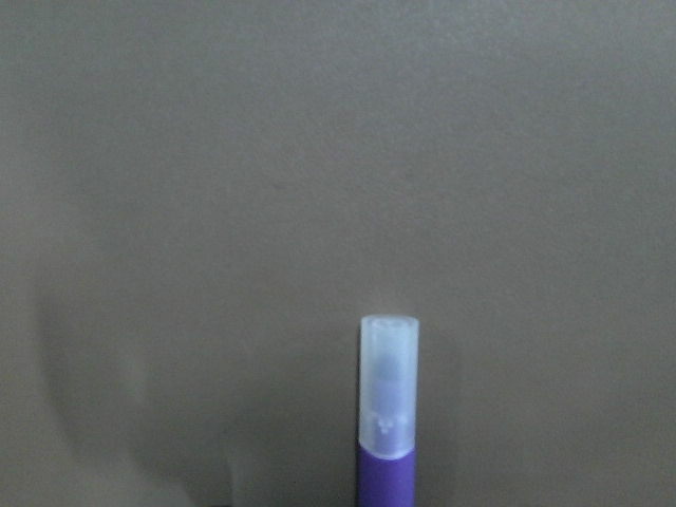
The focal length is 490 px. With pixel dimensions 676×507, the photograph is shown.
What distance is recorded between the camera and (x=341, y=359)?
142 mm

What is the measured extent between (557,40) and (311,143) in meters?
0.07

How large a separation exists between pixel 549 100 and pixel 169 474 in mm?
155

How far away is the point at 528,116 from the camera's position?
132 millimetres

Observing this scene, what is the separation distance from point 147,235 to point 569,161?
4.72 inches

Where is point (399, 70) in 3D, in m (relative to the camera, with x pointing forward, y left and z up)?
(0.132, -0.016, 0.049)

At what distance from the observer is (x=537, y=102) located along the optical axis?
13.2 centimetres

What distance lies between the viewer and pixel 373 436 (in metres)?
0.13

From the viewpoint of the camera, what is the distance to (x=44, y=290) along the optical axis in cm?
14.4

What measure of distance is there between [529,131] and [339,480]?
11.5 cm

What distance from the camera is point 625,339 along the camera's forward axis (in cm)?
13.8

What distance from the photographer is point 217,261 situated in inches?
5.54

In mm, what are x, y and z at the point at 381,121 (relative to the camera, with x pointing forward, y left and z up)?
(134, -12, 36)

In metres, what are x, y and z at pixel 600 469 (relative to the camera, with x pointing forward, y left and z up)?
(0.142, -0.076, -0.064)

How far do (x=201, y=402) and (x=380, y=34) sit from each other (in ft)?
0.38

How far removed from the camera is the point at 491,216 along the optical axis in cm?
13.6

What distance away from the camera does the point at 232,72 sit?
134mm

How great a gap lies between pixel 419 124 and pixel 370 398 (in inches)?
2.99
